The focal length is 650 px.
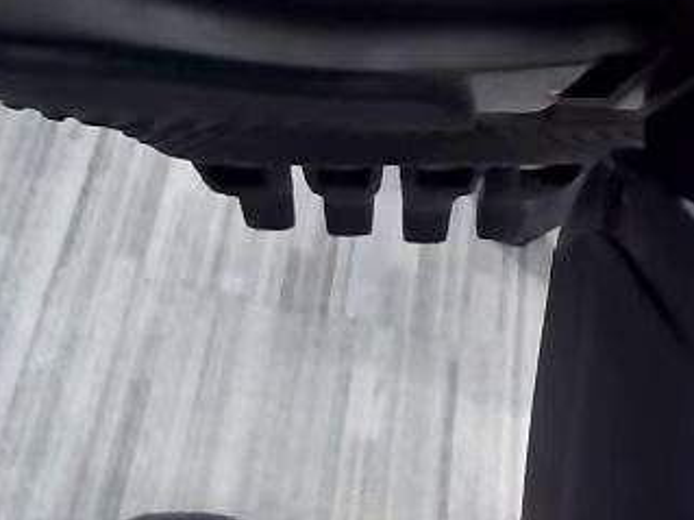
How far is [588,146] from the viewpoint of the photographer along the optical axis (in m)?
0.070

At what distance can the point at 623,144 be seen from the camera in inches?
2.60

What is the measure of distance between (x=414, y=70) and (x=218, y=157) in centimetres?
4.1

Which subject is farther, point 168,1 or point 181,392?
point 181,392

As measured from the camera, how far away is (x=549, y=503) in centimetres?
6.2

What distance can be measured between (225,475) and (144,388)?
0.099 meters

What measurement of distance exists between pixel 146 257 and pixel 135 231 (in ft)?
0.084

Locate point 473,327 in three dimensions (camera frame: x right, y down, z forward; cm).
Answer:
(12.4, 6.7, 62.4)

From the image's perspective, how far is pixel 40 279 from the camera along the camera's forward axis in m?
0.557

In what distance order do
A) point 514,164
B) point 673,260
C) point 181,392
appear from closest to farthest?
1. point 673,260
2. point 514,164
3. point 181,392

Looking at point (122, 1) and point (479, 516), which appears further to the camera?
point (479, 516)

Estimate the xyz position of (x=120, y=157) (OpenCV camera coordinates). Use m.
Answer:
(-0.201, -0.090, 0.597)

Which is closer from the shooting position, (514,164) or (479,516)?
(514,164)

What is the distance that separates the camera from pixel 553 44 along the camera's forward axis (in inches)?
1.96

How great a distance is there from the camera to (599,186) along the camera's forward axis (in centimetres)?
6.4

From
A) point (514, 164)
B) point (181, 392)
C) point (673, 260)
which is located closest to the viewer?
point (673, 260)

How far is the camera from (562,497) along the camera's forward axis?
0.059m

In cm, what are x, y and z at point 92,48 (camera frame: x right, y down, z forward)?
(-2.1, -1.7, 5.6)

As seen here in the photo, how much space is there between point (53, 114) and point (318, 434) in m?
0.523

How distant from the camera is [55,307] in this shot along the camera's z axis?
1.813 feet

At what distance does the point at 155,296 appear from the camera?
1.869ft

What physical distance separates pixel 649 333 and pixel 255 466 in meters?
0.537

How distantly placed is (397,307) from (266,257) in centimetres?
13.1
